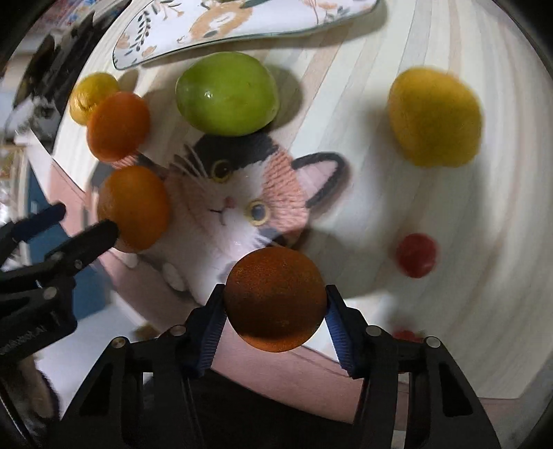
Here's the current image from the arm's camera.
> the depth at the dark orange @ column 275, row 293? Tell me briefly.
9.0 centimeters.
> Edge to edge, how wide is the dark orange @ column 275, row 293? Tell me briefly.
Something like 4.9 centimeters.
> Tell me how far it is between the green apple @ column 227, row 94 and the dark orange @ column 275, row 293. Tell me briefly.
Close to 9.4 centimeters.
